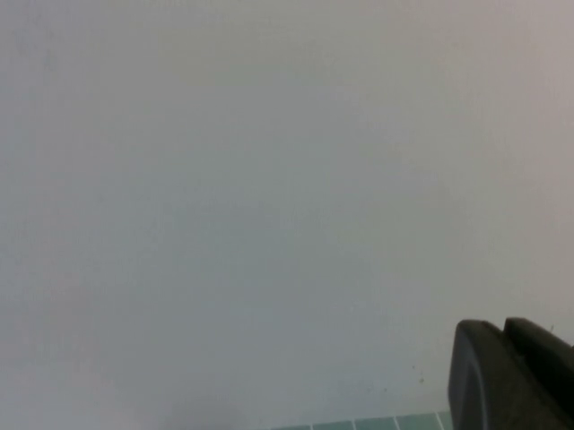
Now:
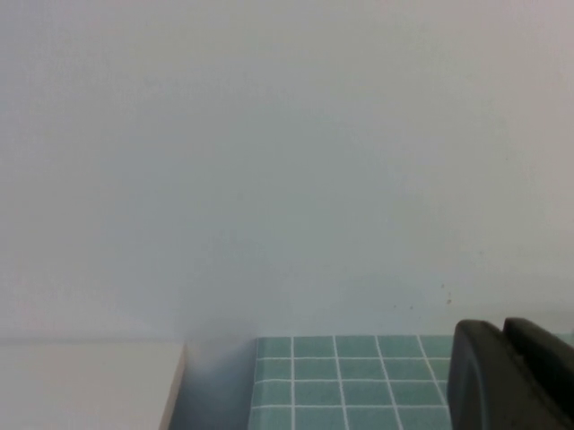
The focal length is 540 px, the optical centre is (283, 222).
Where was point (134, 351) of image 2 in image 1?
out of view
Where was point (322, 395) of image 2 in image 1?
out of view
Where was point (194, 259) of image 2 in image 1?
[163, 368]
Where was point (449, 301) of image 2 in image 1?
[421, 383]
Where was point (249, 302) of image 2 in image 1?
[223, 403]
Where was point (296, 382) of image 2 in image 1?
out of view
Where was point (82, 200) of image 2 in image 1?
[45, 322]
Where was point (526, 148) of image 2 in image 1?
[479, 234]
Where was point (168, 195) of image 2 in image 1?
[131, 309]
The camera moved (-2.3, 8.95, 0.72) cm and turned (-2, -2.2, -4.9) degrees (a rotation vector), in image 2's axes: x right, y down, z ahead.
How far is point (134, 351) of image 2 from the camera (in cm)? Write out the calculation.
Same point in image 1: out of view, so can't triangulate
Depth by eye ≈ 64.4 cm
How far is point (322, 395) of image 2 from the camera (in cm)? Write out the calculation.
Same point in image 1: out of view, so can't triangulate
Depth by eye ≈ 55.7 cm
